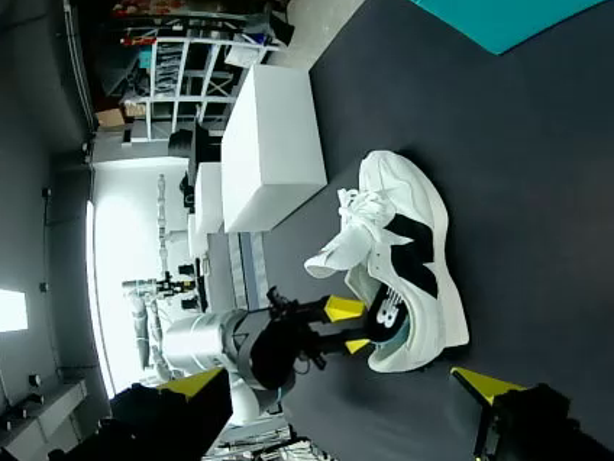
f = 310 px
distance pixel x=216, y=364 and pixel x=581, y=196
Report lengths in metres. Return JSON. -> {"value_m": 0.499}
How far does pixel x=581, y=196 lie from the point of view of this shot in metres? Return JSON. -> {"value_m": 0.193}
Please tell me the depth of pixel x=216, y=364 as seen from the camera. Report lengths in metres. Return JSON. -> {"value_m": 0.405}
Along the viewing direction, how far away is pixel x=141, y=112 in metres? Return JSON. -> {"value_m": 3.987}
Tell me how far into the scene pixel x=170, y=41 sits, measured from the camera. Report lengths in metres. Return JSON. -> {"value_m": 2.603}
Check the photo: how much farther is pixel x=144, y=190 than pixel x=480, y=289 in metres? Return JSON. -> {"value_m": 4.194}
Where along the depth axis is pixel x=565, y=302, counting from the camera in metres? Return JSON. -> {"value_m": 0.207}
